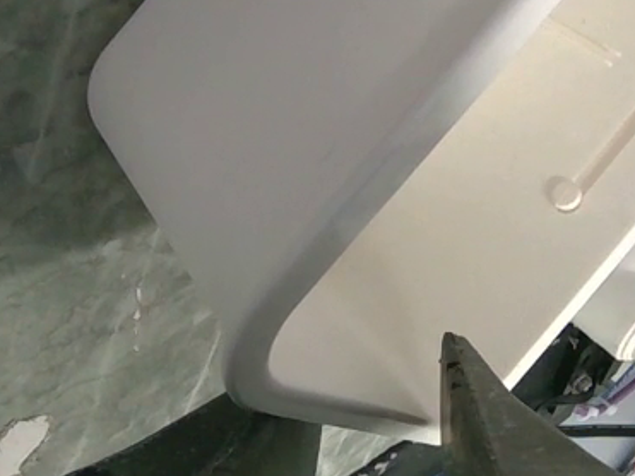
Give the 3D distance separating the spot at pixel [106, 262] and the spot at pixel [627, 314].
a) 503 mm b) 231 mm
b

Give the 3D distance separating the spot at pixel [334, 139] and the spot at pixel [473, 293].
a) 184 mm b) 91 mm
b

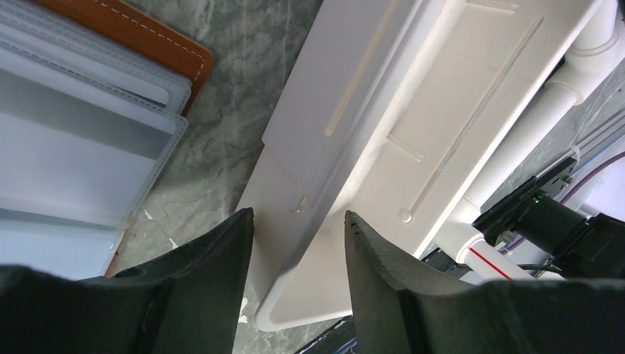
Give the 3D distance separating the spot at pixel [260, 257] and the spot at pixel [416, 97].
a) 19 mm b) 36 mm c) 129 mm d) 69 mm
c

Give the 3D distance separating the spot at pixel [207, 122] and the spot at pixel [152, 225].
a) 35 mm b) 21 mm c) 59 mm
c

